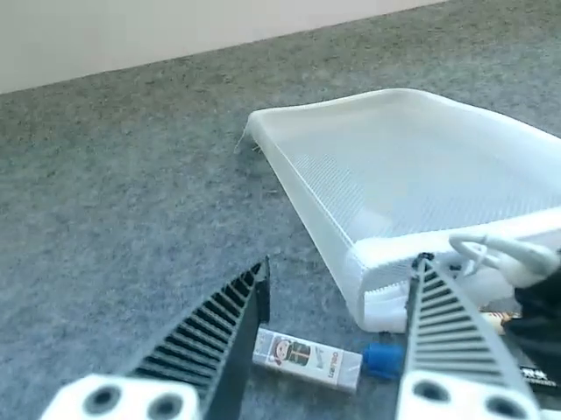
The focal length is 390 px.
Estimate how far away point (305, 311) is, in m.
0.218
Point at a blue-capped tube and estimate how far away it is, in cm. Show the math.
Position in the image: (383, 360)
Edges: (381, 376), (384, 344)
Apparent span = √((384 − 381)² + (376 − 344)²) = 32 px
Real span ≈ 1.5 cm
Depth = focal length × real span / apparent span = 390 × 1.5 / 32 = 18.3 cm
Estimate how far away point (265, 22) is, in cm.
41.7
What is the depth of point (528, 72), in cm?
34.1
